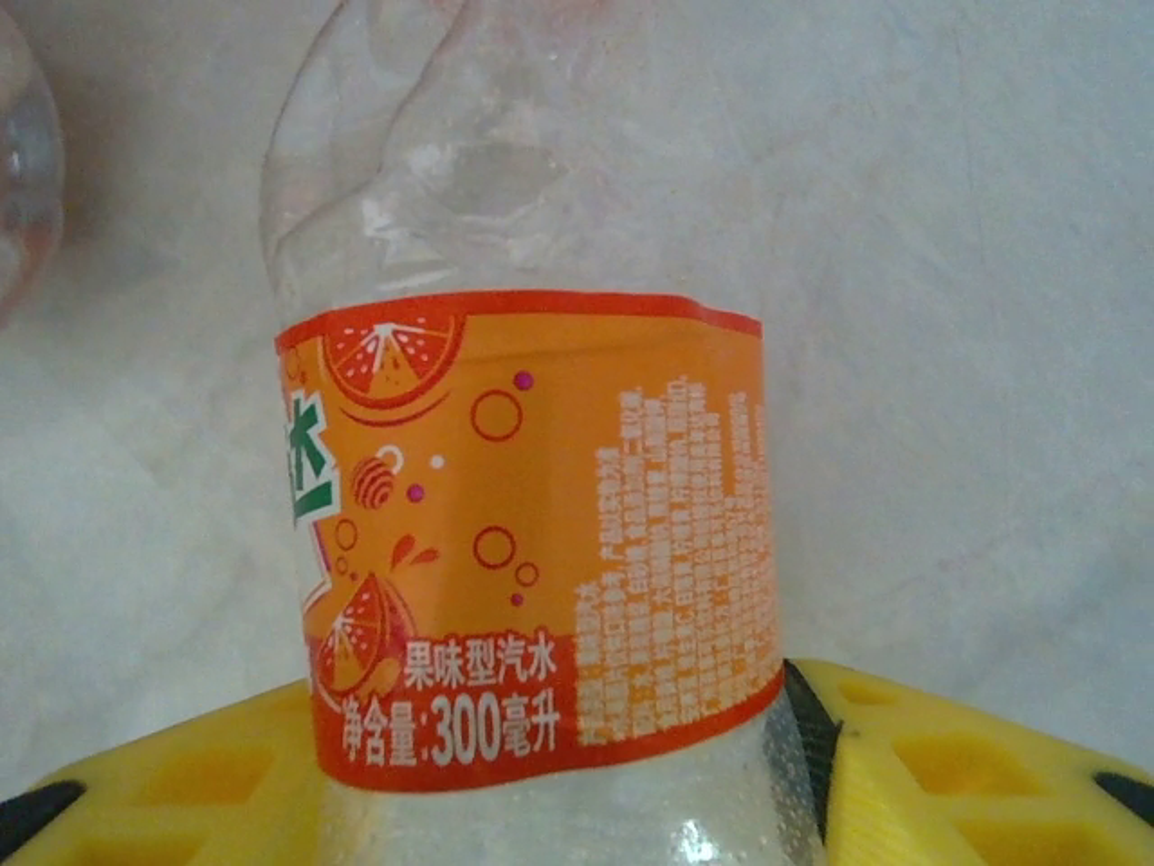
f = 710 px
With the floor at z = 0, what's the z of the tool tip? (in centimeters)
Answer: 2.7 centimeters
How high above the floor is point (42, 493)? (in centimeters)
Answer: 0.0 centimeters
